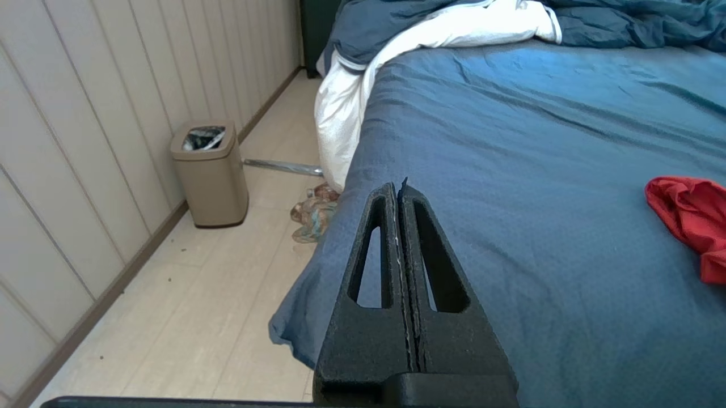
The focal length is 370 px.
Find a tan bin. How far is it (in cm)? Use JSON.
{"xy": [211, 172], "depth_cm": 100.3}
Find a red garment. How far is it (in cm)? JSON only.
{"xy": [689, 217], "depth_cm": 38.8}
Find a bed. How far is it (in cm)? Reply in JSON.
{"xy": [510, 142], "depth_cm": 53.0}
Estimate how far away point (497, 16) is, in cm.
86.0
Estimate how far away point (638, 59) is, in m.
0.860
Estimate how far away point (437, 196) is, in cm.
43.0
